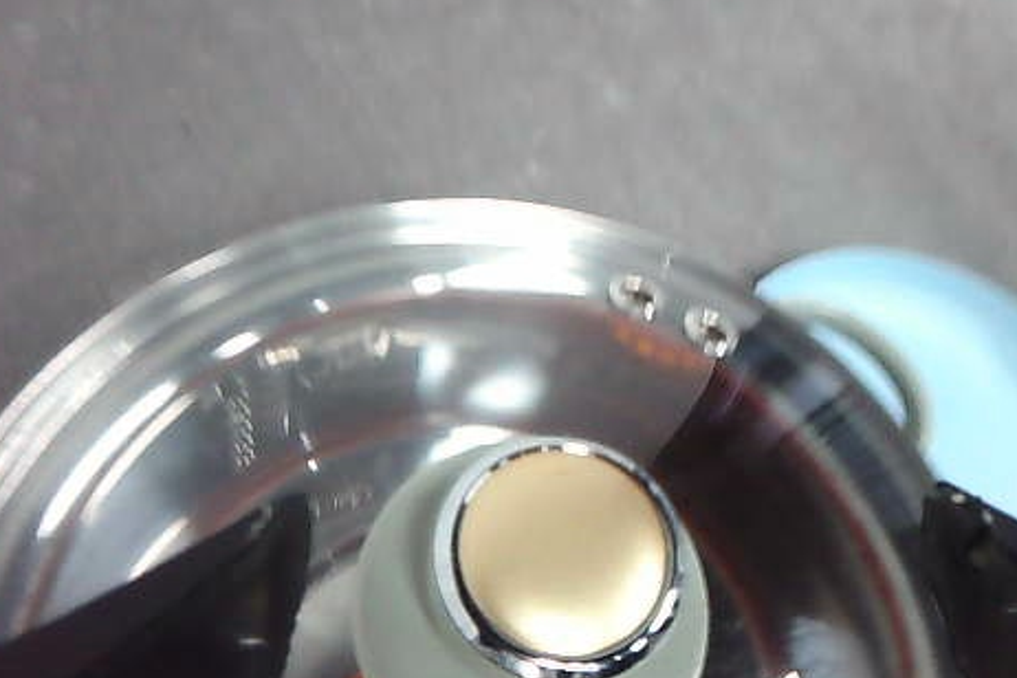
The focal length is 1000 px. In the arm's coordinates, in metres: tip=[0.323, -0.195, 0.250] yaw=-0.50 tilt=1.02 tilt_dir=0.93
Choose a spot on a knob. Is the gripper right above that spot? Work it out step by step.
Knob: at (560, 558)
Spot straight below the gripper: (557, 647)
Offset right in the picture ≈ -0.001 m
Offset up in the picture ≈ 0.016 m
Picture right, in the arm's axes = (cos(yaw), sin(yaw)) = (cos(-0.50), sin(-0.50)) = (0.878, -0.479)
Picture up, in the arm's axes = (-sin(yaw), cos(yaw)) = (0.479, 0.878)
Move = offset right * picture right + offset up * picture up = -0.001 * (0.878, -0.479) + 0.016 * (0.479, 0.878) = (0.007, 0.015) m
Target = tip + move = (0.323, -0.195) + (0.007, 0.015) = (0.330, -0.180) m
Distance to move = sqrt(0.007^2 + 0.015^2) = 0.017 m
Lined up (within 0.02 m)? 0.017 < 0.02, so yes
